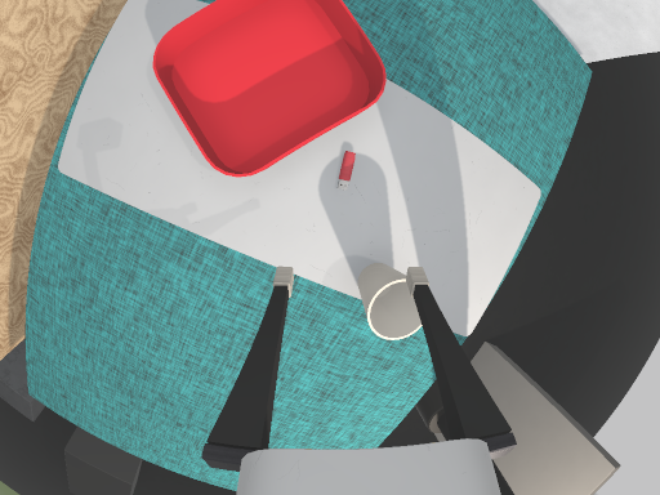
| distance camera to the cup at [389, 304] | 40.4 cm |
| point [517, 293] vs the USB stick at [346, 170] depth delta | 103.8 cm |
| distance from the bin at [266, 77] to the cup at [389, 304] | 32.9 cm |
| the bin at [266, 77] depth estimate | 32.8 cm |
